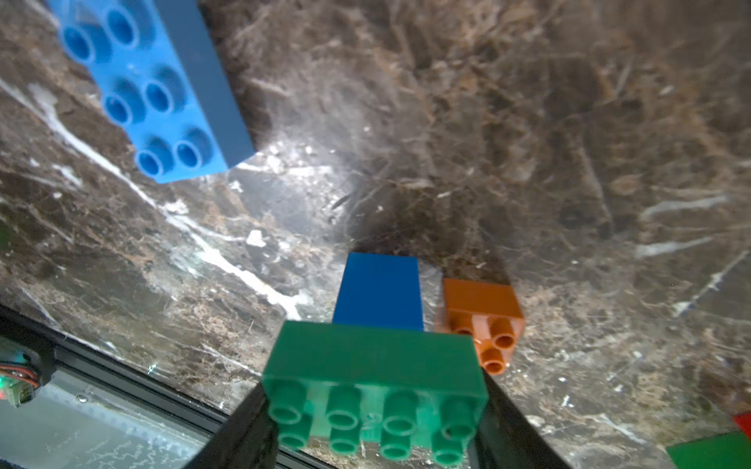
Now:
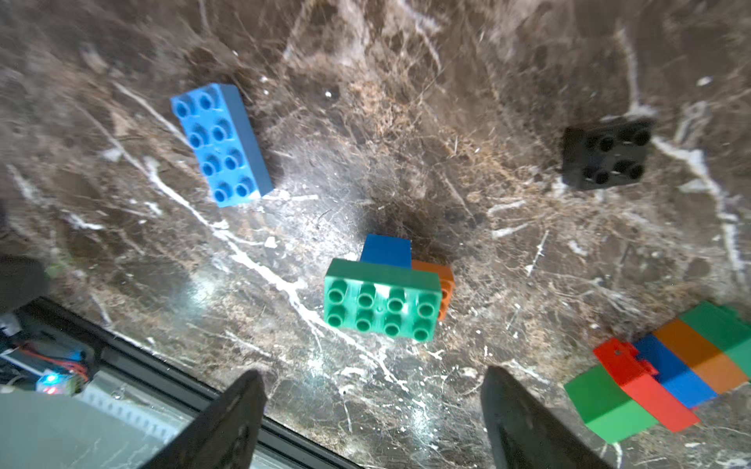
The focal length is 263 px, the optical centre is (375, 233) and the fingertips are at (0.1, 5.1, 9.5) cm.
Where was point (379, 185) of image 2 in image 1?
[447, 153]
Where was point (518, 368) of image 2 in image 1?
[606, 423]
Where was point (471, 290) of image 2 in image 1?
[568, 328]
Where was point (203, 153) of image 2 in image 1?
[107, 76]
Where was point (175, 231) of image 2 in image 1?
[108, 213]
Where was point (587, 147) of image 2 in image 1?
out of view
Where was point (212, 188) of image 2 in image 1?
[136, 148]
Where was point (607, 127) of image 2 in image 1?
out of view
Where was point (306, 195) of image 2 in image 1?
[313, 166]
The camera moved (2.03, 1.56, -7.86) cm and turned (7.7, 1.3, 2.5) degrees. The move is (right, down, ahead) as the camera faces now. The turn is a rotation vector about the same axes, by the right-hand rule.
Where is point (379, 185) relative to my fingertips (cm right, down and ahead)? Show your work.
In image 1: (447, 153)
Lens distortion: small
Corrected for the turn = (447, 153) rotated by (-7.7, -1.3, -2.5) degrees = (436, 188)
Disparity in x = 436 - 379 = 57 px
Pixels from centre = 436 - 375 = 61 px
Depth = (focal length * move right - pixels from centre * move ahead) / disparity = (263 * 2.03 - 61 * (-7.86)) / 57 = (533.89 - (-479.46)) / 57 = 1013.35 / 57 = 17.8 cm
Right of the camera ≈ 0.3 cm
Down from the camera ≈ -3.0 cm
Offset = (right, down, depth) - fingertips = (0.3, -3.0, 17.8) - (0.1, 5.1, 9.5) = (0.2, -8.1, 8.3) cm
Would the fingertips close on that exact spot? no
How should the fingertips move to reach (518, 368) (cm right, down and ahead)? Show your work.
In image 1: (606, 423)
Lens distortion: small
Corrected for the turn = (606, 423) rotated by (-7.7, -1.3, -2.5) degrees = (630, 466)
Disparity in x = 630 - 518 = 112 px
Pixels from centre = 630 - 375 = 255 px
Depth = (focal length * move right - pixels from centre * move ahead) / disparity = (263 * 2.03 - 255 * (-7.86)) / 112 = (533.89 - (-2004.3)) / 112 = 2538.19 / 112 = 22.7 cm
Right of the camera ≈ 12.4 cm
Down from the camera ≈ 10.8 cm
Offset = (right, down, depth) - fingertips = (12.4, 10.8, 22.7) - (0.1, 5.1, 9.5) = (12.3, 5.7, 13.2) cm
Would the fingertips close on that exact spot? no
